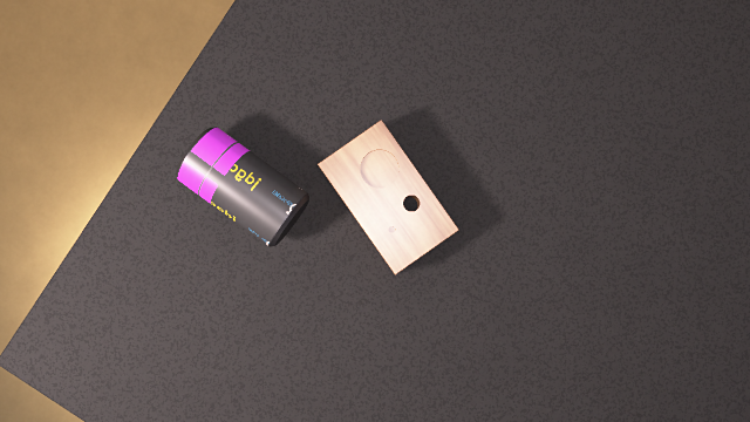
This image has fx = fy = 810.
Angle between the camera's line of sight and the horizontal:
88°
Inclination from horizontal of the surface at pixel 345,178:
0°
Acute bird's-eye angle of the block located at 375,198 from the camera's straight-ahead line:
40°
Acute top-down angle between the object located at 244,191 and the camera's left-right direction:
36°
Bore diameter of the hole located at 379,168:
4 cm
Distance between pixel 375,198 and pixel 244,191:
13 cm
